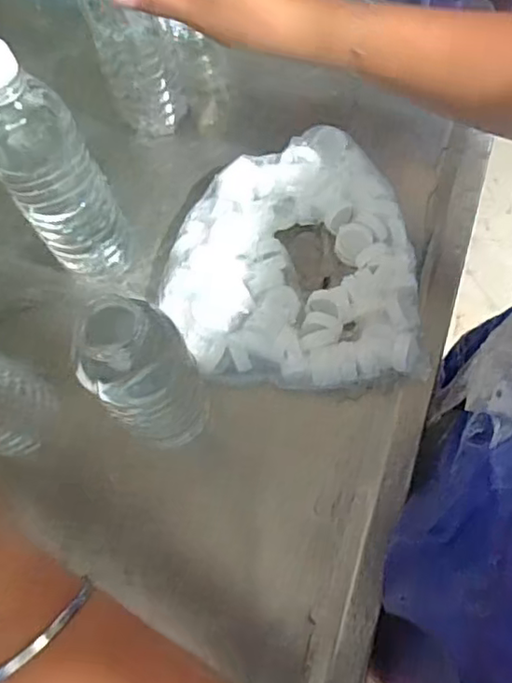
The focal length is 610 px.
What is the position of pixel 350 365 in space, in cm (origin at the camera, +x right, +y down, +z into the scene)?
(7.5, 1.7, 46.8)

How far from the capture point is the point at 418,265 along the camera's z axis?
49.5 centimetres

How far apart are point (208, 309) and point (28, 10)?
414 mm

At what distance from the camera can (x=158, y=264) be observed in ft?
1.78

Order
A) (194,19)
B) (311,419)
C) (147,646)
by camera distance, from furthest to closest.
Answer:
(311,419) > (194,19) > (147,646)

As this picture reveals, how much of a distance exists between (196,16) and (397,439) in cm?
32.6

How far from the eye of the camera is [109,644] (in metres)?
0.28

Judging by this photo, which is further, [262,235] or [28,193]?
[262,235]

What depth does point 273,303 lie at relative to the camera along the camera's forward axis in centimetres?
48.8

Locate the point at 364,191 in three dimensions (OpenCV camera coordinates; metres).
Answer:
(0.094, -0.128, 0.511)

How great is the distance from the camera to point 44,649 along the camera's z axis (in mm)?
267

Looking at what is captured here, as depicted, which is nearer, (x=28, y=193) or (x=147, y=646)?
(x=147, y=646)

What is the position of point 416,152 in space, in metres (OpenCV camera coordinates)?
(0.155, -0.180, 0.564)

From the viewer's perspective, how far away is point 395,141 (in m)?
0.57

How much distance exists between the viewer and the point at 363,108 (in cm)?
56.5

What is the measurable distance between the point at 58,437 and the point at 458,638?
13.16 inches

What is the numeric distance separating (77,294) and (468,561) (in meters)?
0.38

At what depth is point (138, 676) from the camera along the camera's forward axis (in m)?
0.27

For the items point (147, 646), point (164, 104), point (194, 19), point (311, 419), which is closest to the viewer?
point (147, 646)

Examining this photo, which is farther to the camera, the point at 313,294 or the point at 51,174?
the point at 313,294

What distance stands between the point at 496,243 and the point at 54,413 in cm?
133.1

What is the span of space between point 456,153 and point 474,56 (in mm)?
188

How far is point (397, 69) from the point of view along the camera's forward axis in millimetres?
381
